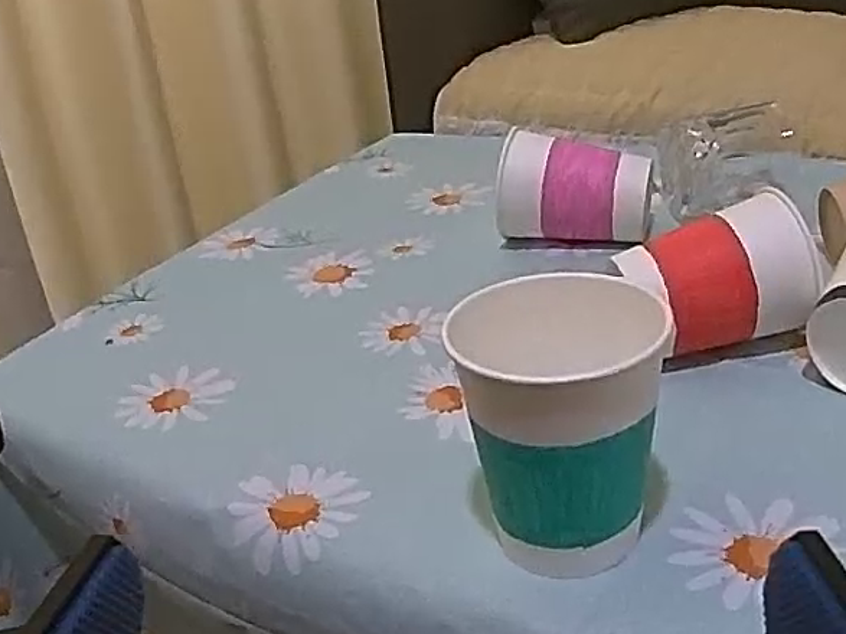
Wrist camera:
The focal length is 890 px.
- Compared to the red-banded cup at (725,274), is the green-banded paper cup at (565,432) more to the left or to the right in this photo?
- Left
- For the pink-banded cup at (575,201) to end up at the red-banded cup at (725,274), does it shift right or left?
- Right
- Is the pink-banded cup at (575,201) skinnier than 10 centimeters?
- Yes
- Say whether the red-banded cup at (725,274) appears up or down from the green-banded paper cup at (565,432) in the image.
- Up
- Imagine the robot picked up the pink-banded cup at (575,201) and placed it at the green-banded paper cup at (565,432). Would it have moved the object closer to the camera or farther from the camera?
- Closer
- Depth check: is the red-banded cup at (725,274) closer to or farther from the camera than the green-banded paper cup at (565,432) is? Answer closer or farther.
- Farther
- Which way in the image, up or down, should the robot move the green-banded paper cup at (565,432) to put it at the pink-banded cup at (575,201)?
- Up
